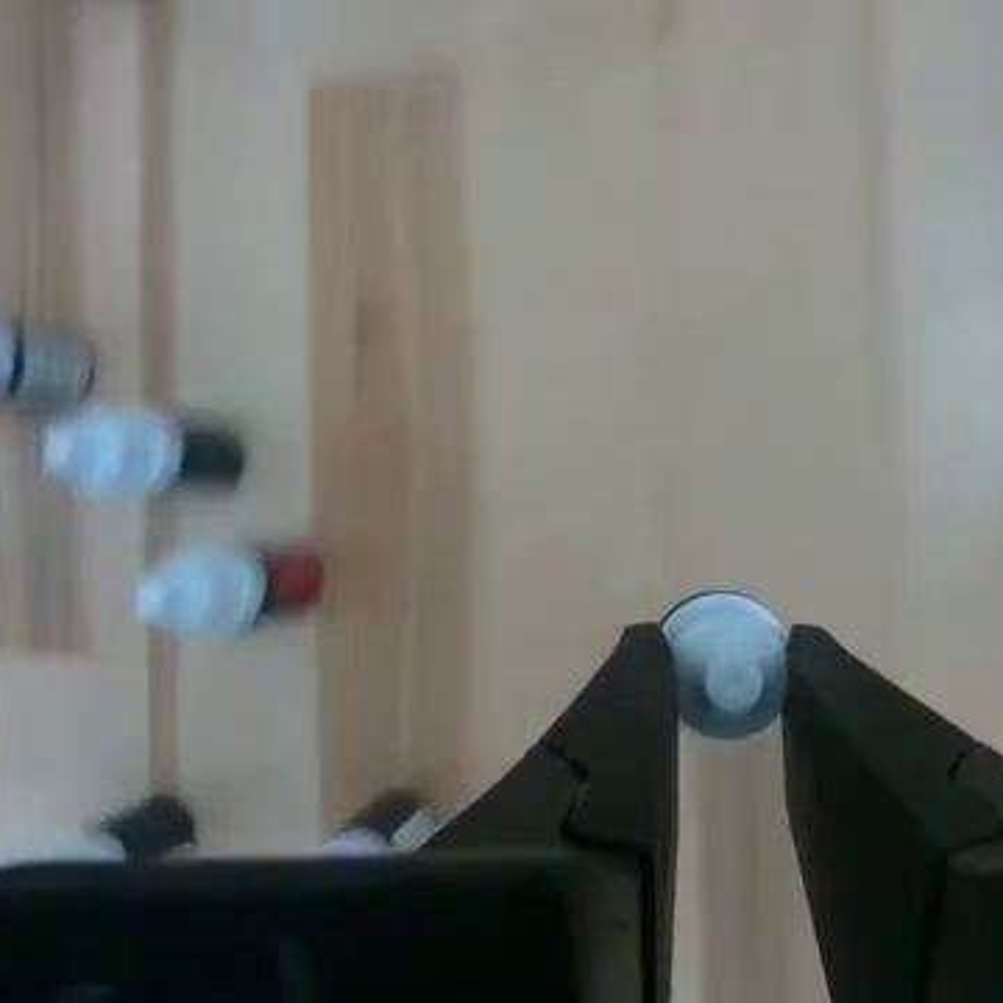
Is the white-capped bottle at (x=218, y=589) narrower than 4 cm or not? yes
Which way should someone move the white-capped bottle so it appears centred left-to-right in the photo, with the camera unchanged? right
